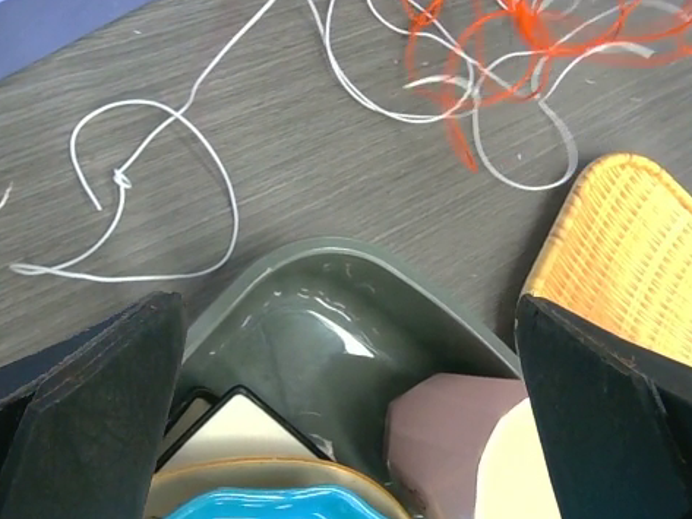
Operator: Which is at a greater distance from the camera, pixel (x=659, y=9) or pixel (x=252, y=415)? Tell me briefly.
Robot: Pixel (x=659, y=9) is more distant.
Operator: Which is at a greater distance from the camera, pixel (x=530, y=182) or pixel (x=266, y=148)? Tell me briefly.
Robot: Pixel (x=530, y=182) is more distant.
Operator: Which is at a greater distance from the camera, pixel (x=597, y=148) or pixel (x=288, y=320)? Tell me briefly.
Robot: Pixel (x=597, y=148) is more distant.
